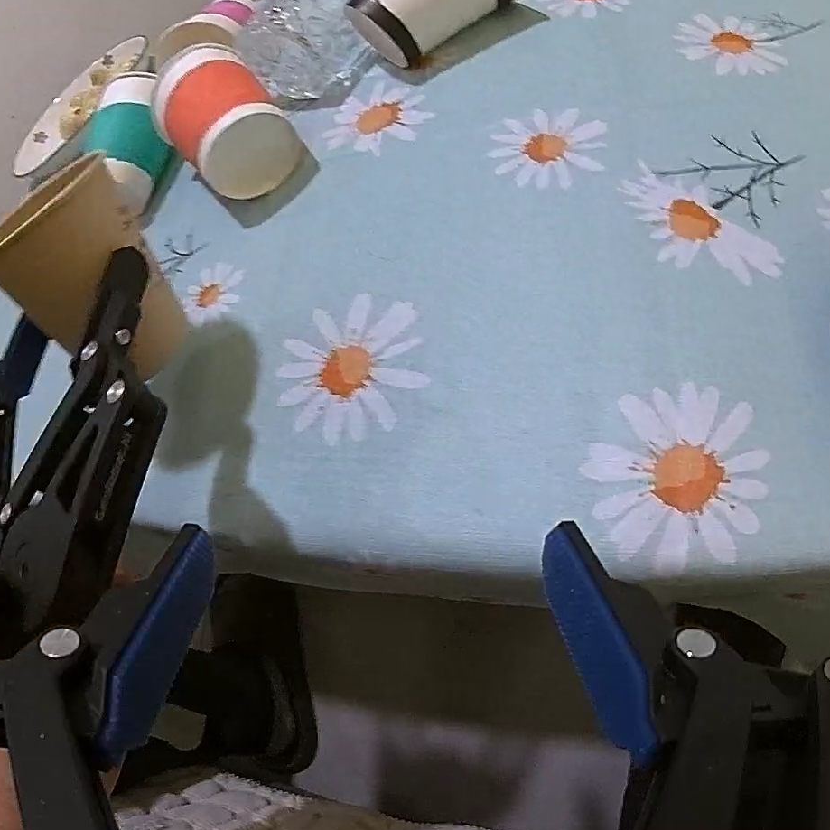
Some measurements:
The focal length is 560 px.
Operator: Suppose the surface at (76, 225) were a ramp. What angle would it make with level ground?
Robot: About 88°.
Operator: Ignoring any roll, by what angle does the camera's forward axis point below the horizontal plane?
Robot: About 60°.
